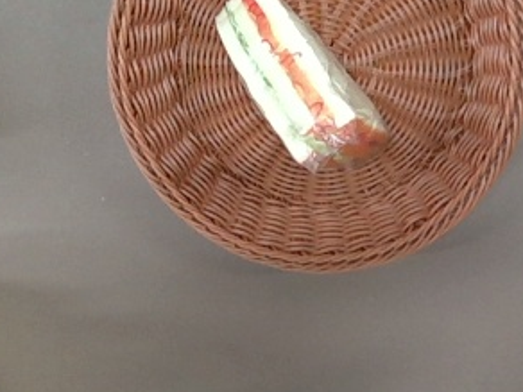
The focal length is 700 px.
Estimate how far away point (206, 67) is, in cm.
51.8
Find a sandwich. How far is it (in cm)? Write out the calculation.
Position in the image: (296, 72)
Edges: (257, 106), (325, 50)
Apparent size = sqrt((325 - 257)^2 + (106 - 50)^2) = 88 px
True size ≈ 5.5 cm
Distance = focal length * true size / apparent size = 700 * 5.5 / 88 = 43.8 cm
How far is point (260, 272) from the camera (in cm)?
58.6
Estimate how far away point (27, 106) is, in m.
0.549
